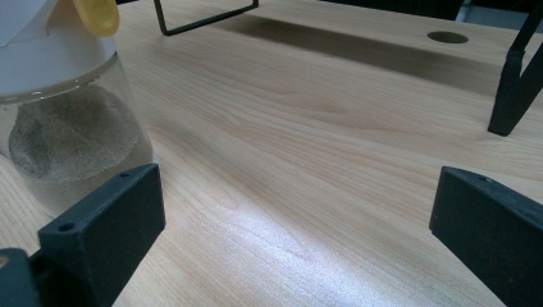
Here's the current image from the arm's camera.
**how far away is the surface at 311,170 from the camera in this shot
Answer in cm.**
25 cm

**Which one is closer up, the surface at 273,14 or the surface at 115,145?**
the surface at 115,145

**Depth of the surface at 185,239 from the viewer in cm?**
20 cm

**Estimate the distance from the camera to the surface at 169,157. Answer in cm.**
27 cm

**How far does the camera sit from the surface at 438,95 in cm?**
35 cm

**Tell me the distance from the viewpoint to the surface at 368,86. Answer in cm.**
37 cm

